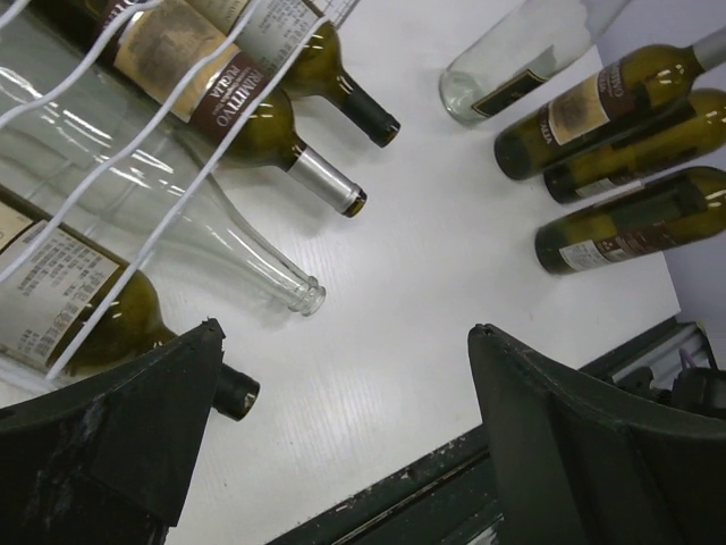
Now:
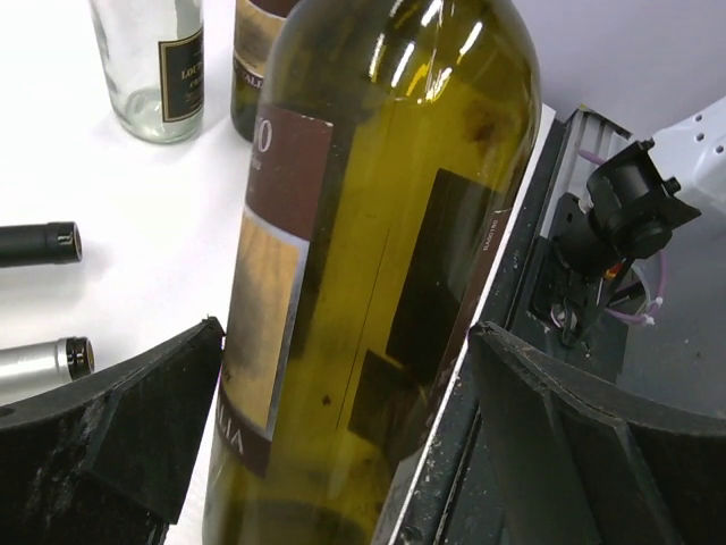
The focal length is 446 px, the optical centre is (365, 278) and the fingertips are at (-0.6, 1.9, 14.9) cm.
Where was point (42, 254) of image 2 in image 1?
[374, 128]
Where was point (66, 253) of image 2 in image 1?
[384, 138]
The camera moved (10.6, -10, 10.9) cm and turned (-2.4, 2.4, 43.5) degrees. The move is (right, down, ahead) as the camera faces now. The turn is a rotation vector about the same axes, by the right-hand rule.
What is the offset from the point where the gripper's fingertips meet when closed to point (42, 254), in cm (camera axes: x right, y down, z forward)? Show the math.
Same point in image 1: (374, 128)
Lens distortion: small
Corrected for the turn = (374, 128) rotated by (2.4, -2.4, -43.5) degrees = (242, 151)
Shift in x = 242 - 42 = 200 px
Pixels from centre = 242 - 365 = -123 px
Depth = (focal length * move right - pixels from centre * move ahead) / shift = (446 * 10.6 - (-123) * 10.9) / 200 = (4727.6 - (-1340.7)) / 200 = 6068.3 / 200 = 30.3 cm
Right of the camera ≈ -22.3 cm
Down from the camera ≈ -1.6 cm
From the fingertips = (right, down, depth) - fingertips = (-22.3, -1.6, 30.3) - (-0.6, 1.9, 14.9) = (-21.7, -3.5, 15.4) cm
Between the fingers? no
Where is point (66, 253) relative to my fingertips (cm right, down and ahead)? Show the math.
Same point in image 1: (384, 138)
Lens distortion: small
Corrected for the turn = (384, 138) rotated by (2.4, -2.4, -43.5) degrees = (257, 151)
Shift in x = 257 - 66 = 191 px
Pixels from centre = 257 - 365 = -108 px
Depth = (focal length * move right - pixels from centre * move ahead) / shift = (446 * 10.6 - (-108) * 10.9) / 191 = (4727.6 - (-1177.2)) / 191 = 5904.8 / 191 = 30.9 cm
Right of the camera ≈ -21.1 cm
Down from the camera ≈ -1.7 cm
From the fingertips = (right, down, depth) - fingertips = (-21.1, -1.7, 30.9) - (-0.6, 1.9, 14.9) = (-20.5, -3.6, 16.0) cm
Between the fingers? no
